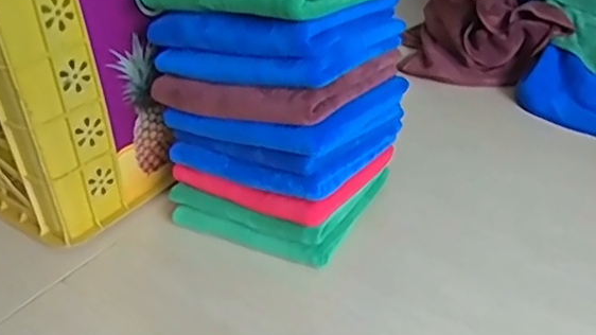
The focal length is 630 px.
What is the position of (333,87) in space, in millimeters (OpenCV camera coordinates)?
(30, -67, 521)

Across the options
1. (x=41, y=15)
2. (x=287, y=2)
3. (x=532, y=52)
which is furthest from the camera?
(x=532, y=52)

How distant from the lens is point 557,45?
2.834ft

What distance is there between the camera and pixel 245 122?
536mm

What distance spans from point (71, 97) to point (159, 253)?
0.179m

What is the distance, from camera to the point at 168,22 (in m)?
0.547

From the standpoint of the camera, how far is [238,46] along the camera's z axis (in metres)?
0.513

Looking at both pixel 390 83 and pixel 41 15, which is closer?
pixel 41 15

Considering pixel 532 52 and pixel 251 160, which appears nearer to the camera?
pixel 251 160

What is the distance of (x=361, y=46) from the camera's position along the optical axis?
54.1 cm

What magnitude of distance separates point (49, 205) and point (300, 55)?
302 millimetres

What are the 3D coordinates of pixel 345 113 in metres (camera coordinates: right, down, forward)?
(0.041, -0.046, 0.541)

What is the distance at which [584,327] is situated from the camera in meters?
0.523

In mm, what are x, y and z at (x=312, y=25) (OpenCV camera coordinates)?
(11, -110, 484)

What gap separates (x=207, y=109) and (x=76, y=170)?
155 mm

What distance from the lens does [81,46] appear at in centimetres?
57.0

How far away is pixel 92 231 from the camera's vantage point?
64.7 centimetres

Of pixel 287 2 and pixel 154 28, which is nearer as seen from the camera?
pixel 287 2

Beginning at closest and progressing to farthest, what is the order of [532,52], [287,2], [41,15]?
[287,2], [41,15], [532,52]

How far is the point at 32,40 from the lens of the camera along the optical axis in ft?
1.726

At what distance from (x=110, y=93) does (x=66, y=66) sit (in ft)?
0.199

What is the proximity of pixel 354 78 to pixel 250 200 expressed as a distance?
0.496ft

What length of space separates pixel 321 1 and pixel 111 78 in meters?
0.238
